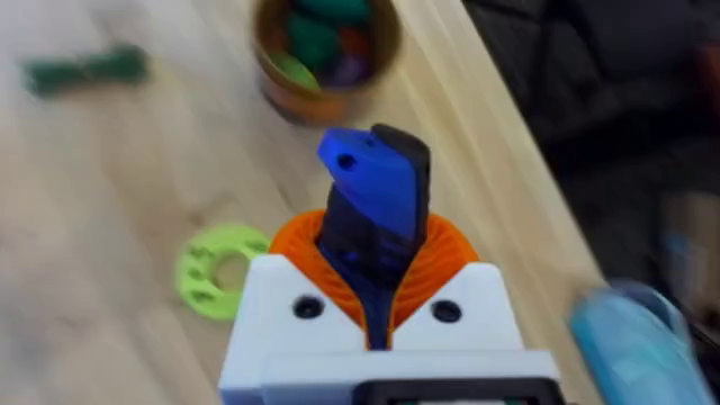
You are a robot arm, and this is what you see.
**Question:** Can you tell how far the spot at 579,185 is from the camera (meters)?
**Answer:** 1.528

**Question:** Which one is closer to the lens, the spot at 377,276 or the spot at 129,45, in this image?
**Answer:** spot at 377,276

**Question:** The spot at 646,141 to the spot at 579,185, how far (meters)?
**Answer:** 0.400

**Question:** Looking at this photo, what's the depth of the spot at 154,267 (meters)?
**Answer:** 0.380

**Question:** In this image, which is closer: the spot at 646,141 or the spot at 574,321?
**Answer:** spot at 574,321

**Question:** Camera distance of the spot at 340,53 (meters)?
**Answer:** 0.425

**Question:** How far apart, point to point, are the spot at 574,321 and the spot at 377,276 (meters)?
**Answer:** 0.440

